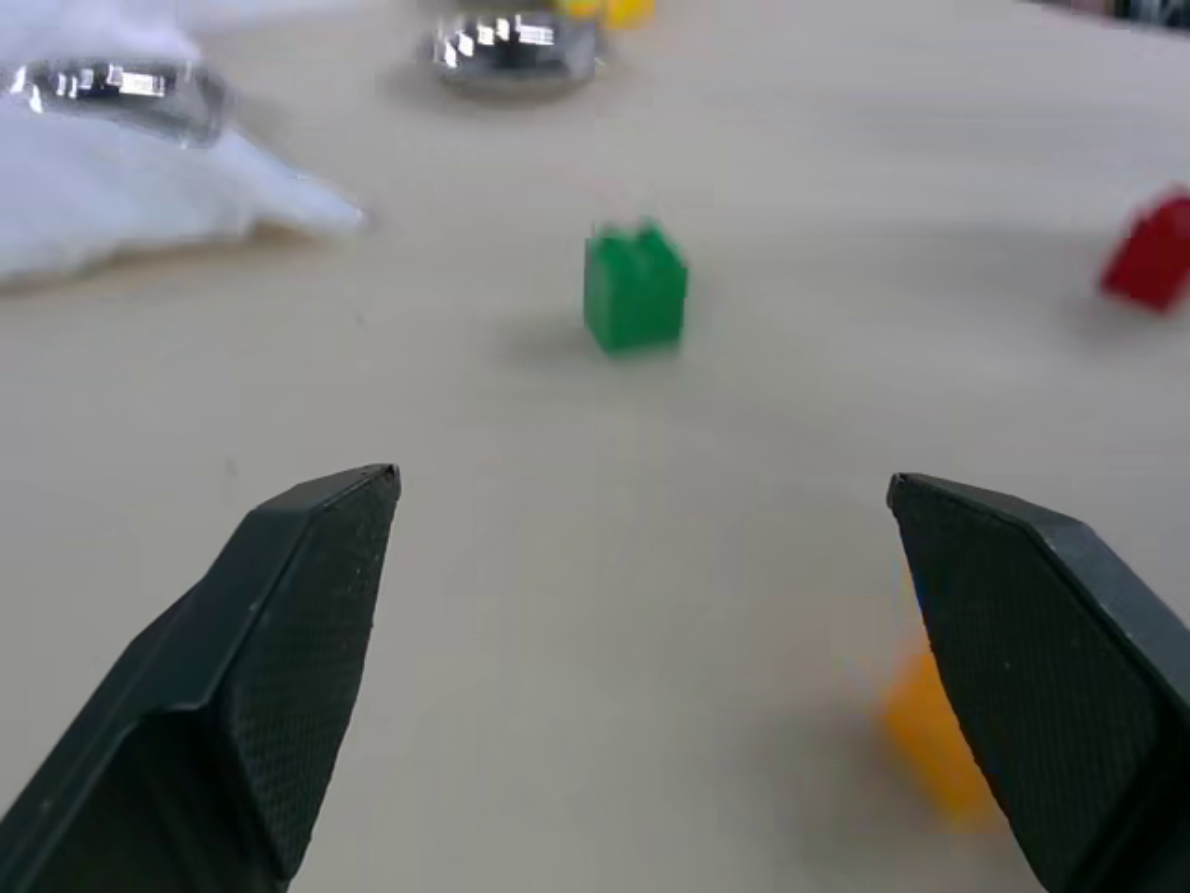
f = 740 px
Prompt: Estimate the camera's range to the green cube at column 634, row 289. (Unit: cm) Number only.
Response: 26.2

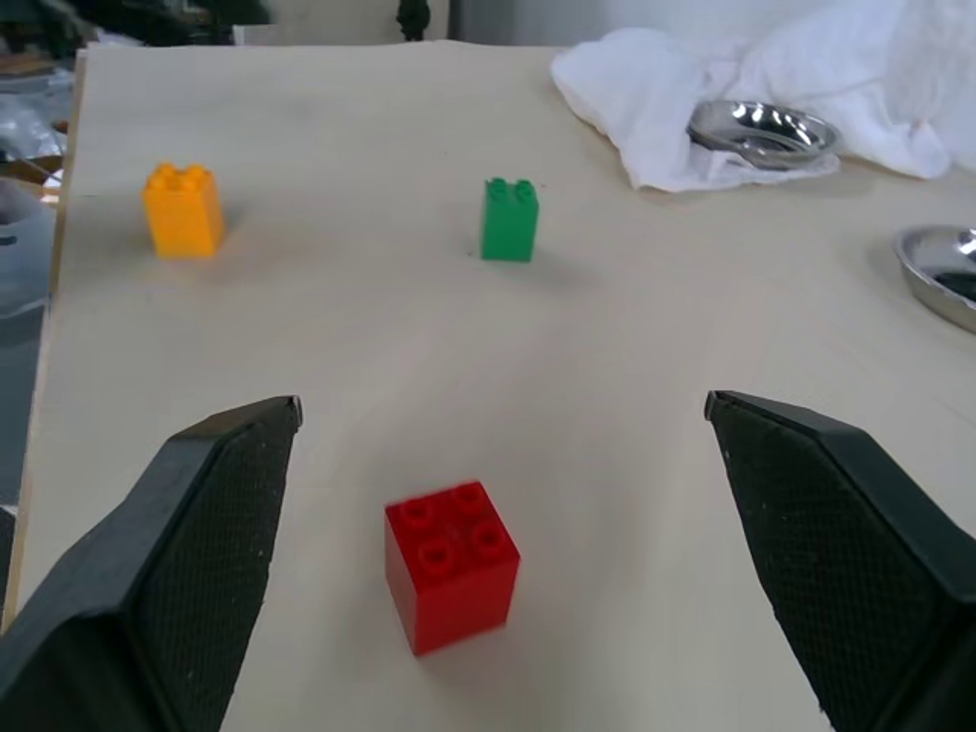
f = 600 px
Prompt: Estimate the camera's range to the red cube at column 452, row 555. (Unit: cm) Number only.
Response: 16.3

